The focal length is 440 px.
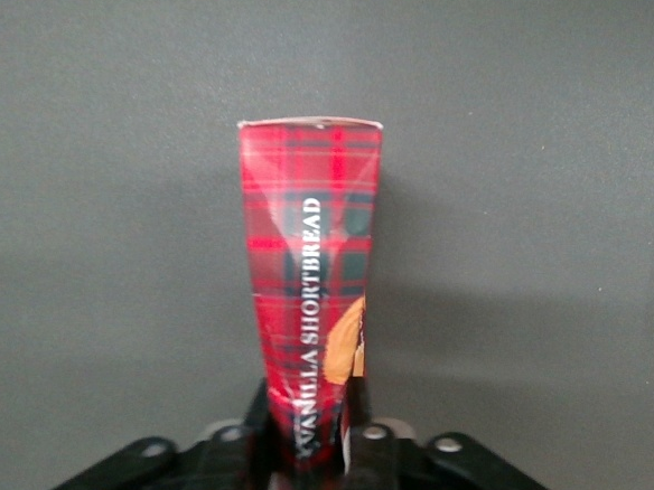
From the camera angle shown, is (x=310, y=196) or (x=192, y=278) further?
(x=192, y=278)

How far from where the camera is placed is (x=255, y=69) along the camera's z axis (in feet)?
0.719

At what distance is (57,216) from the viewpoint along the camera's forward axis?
0.227 m

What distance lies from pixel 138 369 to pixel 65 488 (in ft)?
0.476

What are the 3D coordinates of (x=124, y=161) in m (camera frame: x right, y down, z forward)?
(-0.102, -0.042, 0.224)

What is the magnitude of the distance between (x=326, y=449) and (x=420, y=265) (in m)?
0.124

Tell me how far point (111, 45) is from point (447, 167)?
0.583 feet

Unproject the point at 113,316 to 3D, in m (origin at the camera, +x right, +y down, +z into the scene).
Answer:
(-0.112, 0.038, 0.231)

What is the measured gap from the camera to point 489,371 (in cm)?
23.1

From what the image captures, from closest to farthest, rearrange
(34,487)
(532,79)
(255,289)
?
(255,289)
(532,79)
(34,487)

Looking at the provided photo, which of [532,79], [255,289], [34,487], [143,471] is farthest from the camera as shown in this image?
[34,487]

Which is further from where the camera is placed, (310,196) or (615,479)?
(615,479)

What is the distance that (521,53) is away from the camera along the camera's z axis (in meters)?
0.217

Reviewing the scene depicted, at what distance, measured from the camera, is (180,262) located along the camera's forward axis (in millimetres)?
228

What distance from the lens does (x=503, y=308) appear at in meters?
0.228

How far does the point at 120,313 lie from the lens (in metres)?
0.231

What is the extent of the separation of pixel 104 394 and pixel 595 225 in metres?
0.277

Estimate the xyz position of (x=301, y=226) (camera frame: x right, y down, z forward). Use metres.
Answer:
(-0.007, -0.005, 0.115)

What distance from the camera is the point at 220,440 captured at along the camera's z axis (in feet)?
0.374

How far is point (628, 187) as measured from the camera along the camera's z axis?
0.726ft

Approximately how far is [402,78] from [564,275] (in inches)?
5.27

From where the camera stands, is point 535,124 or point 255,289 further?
point 535,124

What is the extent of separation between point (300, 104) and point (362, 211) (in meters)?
0.120
